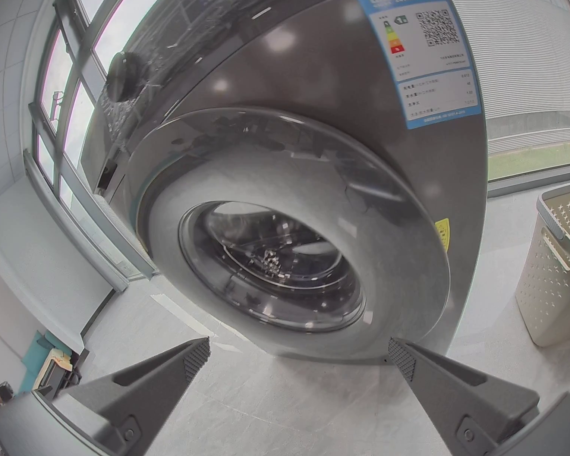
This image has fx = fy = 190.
closer one? the surface at <259, 310> / the surface at <368, 81>
(a) the surface at <259, 310> (b) the surface at <368, 81>
b
I need to know: is the surface at <223, 70> over 10cm from the camera?
(a) No (b) Yes
b
Compute the depth of the surface at <355, 130> in camera coordinates.
(a) 8.0cm (b) 4.4cm (c) 14.5cm (d) 2.4cm
c
Say the depth of the surface at <151, 285>.
(a) 210.2cm (b) 443.1cm
a
So how far is the surface at <151, 285> from the surface at <355, 130>?
(a) 273.7cm (b) 391.5cm
a
Say the depth of the surface at <215, 378>.
(a) 44.5cm (b) 67.1cm
b
